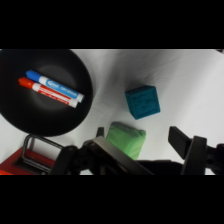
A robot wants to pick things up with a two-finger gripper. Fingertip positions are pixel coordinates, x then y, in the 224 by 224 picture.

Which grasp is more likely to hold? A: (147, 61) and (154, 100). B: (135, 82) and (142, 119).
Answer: B

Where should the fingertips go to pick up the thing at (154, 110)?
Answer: [[122, 105], [159, 96]]

